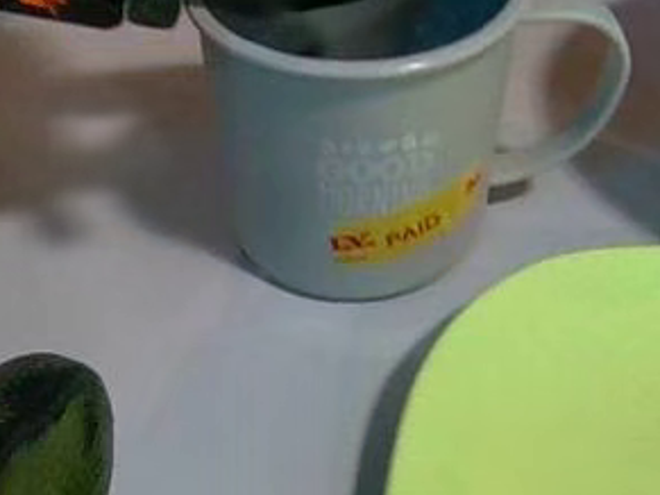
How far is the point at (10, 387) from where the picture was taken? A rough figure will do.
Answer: 0.09 m
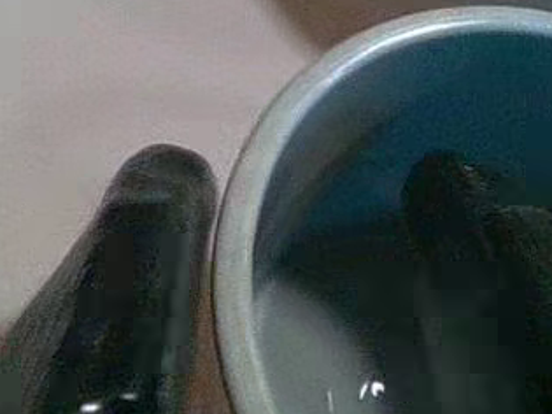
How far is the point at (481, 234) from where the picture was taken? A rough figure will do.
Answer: 0.08 m
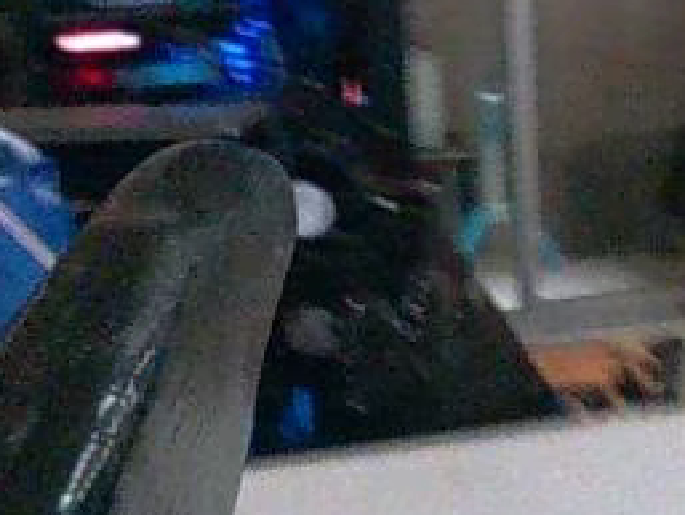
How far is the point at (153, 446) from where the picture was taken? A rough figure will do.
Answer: 0.07 m
